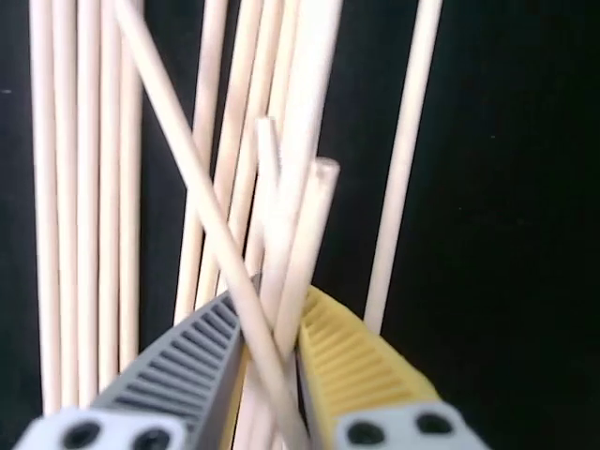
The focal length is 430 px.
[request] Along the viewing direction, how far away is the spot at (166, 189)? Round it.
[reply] Approx. 13 centimetres.
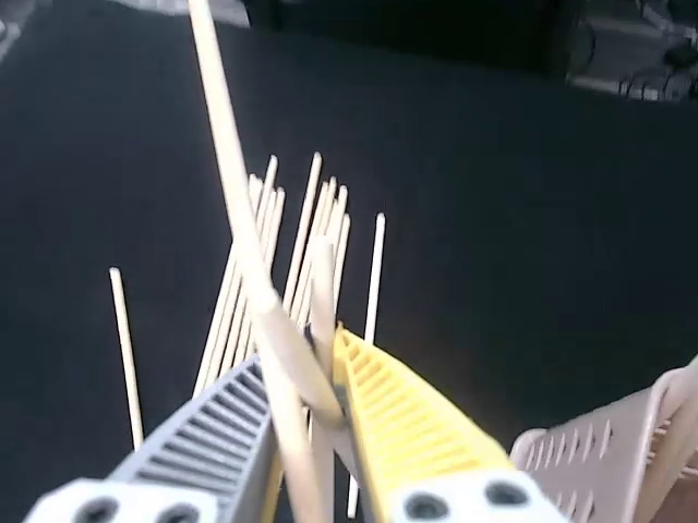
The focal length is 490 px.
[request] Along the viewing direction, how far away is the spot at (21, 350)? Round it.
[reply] Approx. 33 centimetres.
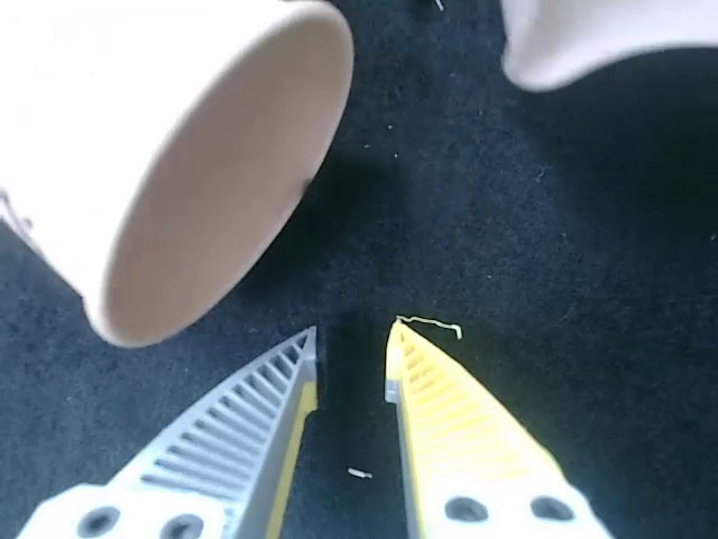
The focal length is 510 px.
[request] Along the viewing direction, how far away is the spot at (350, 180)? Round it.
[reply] Approx. 14 centimetres.
